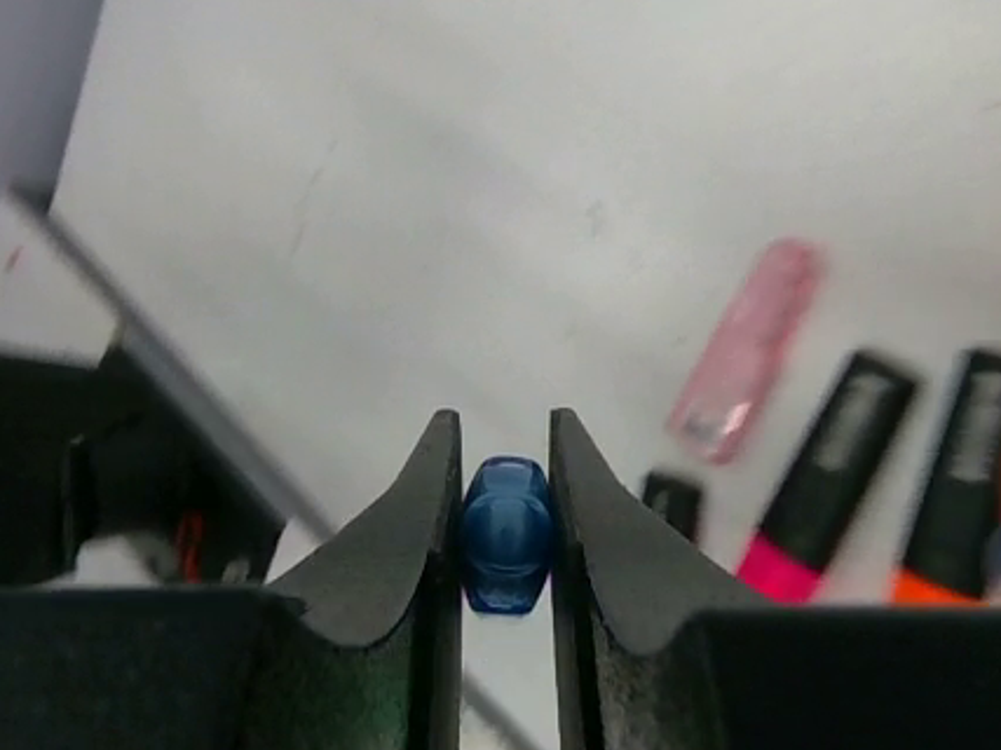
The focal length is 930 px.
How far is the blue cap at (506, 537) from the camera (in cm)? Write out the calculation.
True size ≈ 1.9 cm
Edges: (506, 458), (506, 612)
Size in the image = 612 - 458 = 154 px
Distance = focal length · true size / size in the image = 930 · 1.9 / 154 = 11.5 cm
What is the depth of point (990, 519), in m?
0.27
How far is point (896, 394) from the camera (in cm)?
29.0
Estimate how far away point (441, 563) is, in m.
0.09
